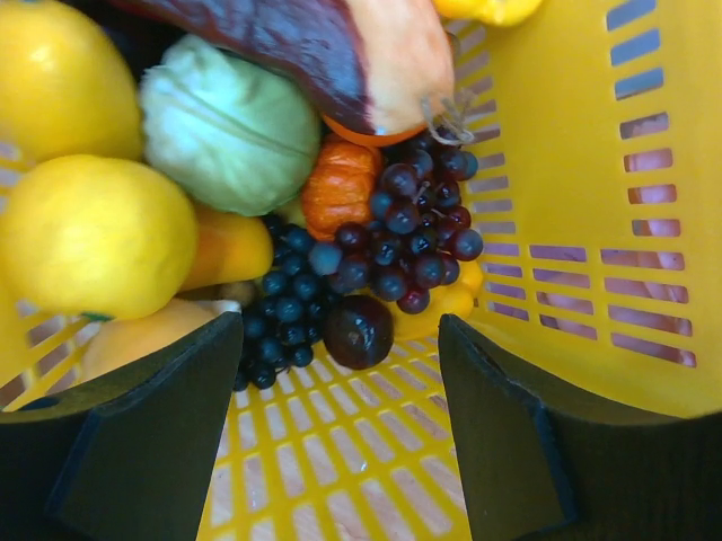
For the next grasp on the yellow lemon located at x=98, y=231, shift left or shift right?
Left.
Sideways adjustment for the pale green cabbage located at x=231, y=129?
Left 2.1 in.
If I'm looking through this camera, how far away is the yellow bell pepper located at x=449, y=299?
11.5 in.
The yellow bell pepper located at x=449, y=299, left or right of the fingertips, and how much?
Right 2.6 in.
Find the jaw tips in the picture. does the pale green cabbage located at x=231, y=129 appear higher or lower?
Higher.
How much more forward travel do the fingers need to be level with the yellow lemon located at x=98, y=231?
1.7 in.
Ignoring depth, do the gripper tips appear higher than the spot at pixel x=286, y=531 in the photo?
Yes.
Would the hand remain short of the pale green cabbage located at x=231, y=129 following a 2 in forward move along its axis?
Yes.
